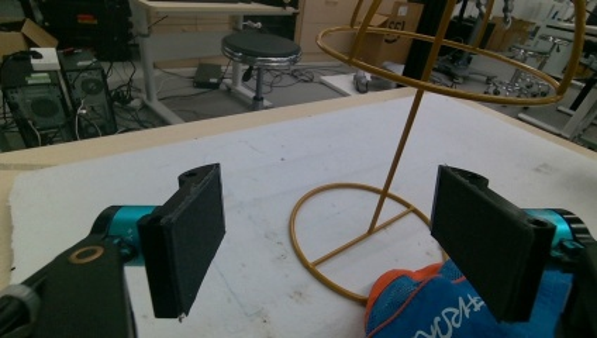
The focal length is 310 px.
Q: Which one's nearer, the spot at column 297, row 161 or the spot at column 334, row 62? Format: JSON
A: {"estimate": "spot at column 297, row 161"}
Q: Which one's nearer, the spot at column 466, row 217 or the spot at column 106, row 144? Format: JSON
A: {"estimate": "spot at column 466, row 217"}
Q: Which one's nearer, the spot at column 293, row 90 or the spot at column 54, row 64? Format: JSON
A: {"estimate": "spot at column 54, row 64"}
